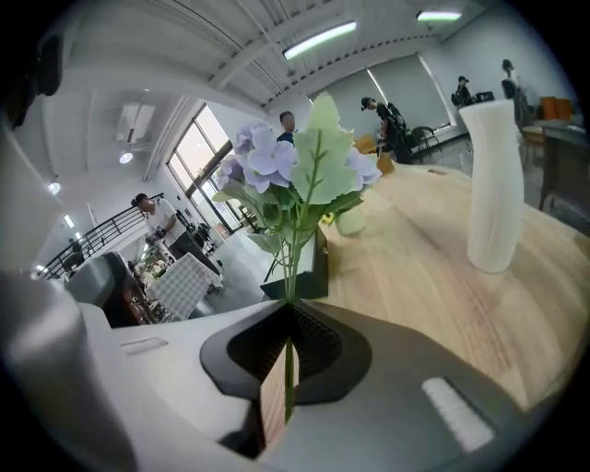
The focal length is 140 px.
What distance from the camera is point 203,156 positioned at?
14.356ft

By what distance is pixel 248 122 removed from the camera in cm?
317.2

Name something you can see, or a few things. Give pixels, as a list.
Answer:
- blooms (292, 159)

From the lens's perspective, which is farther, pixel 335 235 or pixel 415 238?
pixel 335 235

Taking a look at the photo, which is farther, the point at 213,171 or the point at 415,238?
the point at 213,171

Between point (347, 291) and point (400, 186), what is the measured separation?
1.743 ft

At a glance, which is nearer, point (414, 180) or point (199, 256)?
point (414, 180)

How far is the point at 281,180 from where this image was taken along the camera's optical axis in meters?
0.12

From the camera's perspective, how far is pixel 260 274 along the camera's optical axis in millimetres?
1718

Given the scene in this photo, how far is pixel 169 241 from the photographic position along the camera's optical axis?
1579mm

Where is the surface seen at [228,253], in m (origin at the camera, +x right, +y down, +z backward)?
(-1.684, 0.576, -3.443)

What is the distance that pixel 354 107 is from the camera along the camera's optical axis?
2.58 meters

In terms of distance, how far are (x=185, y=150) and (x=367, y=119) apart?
252.83 inches

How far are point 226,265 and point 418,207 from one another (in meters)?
3.07

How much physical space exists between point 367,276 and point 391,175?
681mm

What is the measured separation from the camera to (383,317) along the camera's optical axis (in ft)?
0.61

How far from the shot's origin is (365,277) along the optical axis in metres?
0.28

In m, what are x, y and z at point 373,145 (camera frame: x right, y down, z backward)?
(1.959, -2.095, -2.771)
